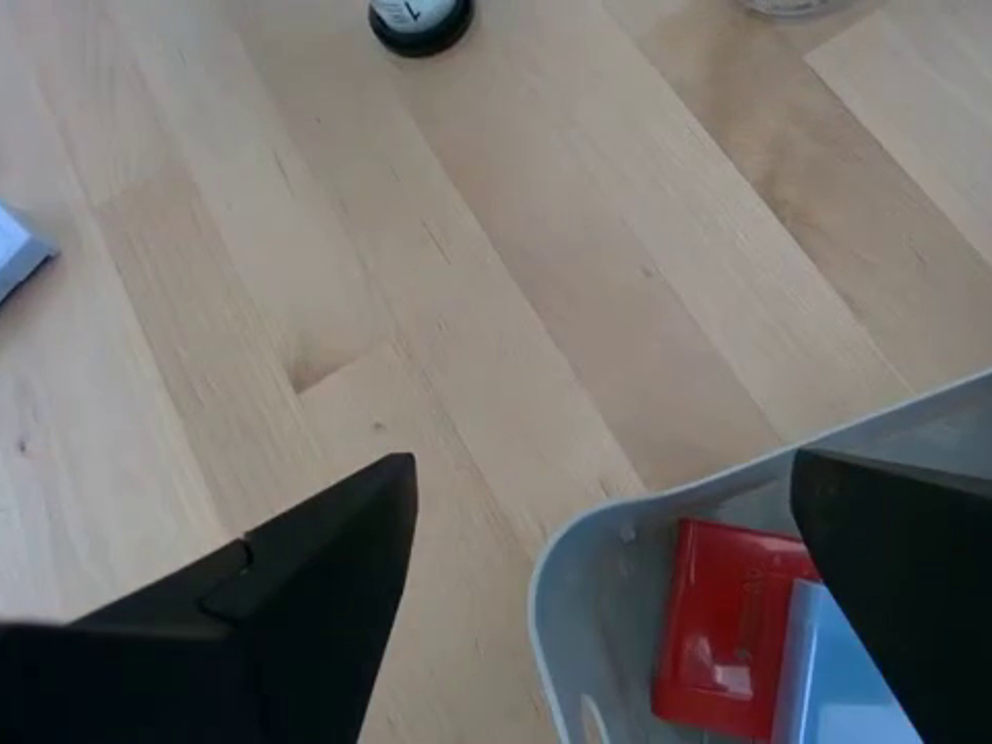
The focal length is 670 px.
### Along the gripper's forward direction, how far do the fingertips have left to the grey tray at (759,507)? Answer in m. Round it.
The approach-axis offset between the TCP and the grey tray at (759,507) is 0.09 m.

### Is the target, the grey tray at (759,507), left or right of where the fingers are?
To bring the tool in line with the grey tray at (759,507), nudge it right.

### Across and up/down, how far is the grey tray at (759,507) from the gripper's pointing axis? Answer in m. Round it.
In the gripper frame, pointing the fingers straight at the grey tray at (759,507) calls for a shift of 0.06 m right and 0.06 m down.

